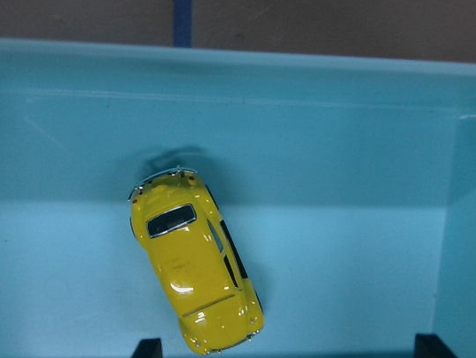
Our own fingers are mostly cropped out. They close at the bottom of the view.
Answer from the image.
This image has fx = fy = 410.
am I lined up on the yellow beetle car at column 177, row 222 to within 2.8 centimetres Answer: nope
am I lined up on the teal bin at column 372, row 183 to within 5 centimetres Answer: nope
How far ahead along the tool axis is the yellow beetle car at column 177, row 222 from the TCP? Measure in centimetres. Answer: 4.4 centimetres
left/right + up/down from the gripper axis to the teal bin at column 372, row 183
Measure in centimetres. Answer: right 5.6 centimetres; up 5.9 centimetres
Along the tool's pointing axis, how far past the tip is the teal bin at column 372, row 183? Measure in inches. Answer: 3.4 inches
